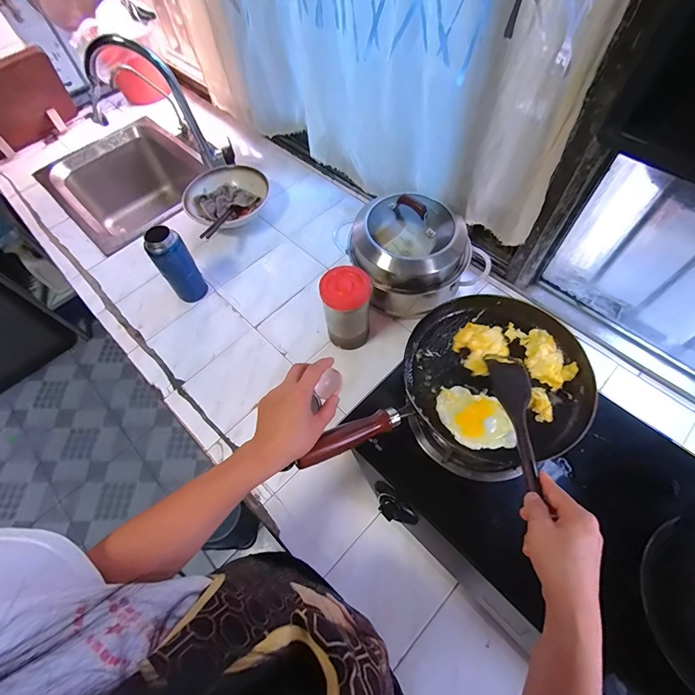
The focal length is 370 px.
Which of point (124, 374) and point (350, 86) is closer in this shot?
point (350, 86)

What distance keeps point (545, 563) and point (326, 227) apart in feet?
2.586

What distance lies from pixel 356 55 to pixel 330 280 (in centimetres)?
42.1

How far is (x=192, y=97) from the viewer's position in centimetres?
115.0

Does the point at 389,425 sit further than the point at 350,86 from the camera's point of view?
No

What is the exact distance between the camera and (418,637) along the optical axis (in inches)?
20.47

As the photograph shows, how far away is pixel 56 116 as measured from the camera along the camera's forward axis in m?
1.088

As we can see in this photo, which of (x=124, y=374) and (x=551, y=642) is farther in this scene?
(x=124, y=374)

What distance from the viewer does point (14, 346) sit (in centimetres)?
144.5

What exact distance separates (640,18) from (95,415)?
1736 mm

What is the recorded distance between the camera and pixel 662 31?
1.251 ft

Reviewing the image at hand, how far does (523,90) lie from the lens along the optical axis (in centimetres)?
52.7

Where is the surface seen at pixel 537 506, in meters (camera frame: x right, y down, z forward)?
(0.197, 0.165, 0.380)

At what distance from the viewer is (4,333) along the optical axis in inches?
54.74

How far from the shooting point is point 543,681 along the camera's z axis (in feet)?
0.990

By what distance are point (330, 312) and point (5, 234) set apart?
1.155m

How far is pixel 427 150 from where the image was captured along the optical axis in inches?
28.40

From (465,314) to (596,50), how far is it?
37.6cm

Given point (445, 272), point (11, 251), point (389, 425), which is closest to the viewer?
point (389, 425)

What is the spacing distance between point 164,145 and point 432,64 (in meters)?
0.983

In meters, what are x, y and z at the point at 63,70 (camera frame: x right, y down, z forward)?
(-0.904, -0.884, 1.167)

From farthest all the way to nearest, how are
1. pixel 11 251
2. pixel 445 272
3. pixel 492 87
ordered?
pixel 11 251
pixel 445 272
pixel 492 87

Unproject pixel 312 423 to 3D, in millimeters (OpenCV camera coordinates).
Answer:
(-41, 90, 437)
